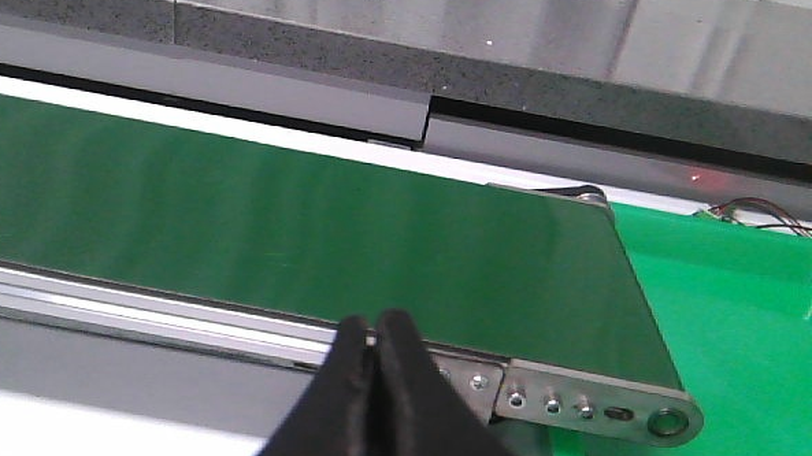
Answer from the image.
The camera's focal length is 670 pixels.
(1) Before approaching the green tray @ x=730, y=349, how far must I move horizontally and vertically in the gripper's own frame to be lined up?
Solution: 21.9 cm to the right, then 17.4 cm down.
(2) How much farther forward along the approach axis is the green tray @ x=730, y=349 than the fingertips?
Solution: 26.3 cm.
